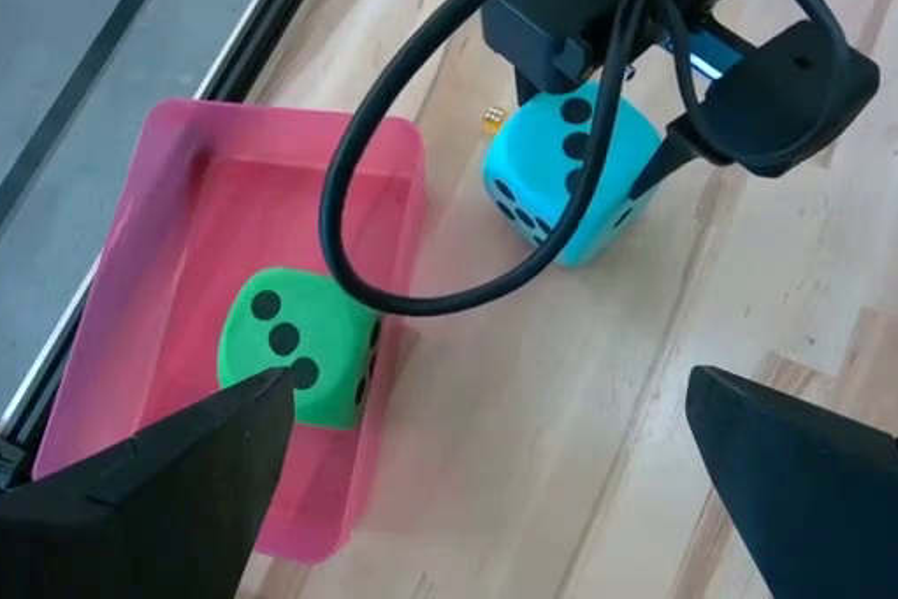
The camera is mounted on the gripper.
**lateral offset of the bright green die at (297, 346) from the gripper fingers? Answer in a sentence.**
To line the gripper up with the bright green die at (297, 346), it needs to move 3.4 inches to the left.

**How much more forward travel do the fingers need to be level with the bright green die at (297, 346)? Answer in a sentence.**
The axial distance from the jaws to the bright green die at (297, 346) is 6.9 inches.

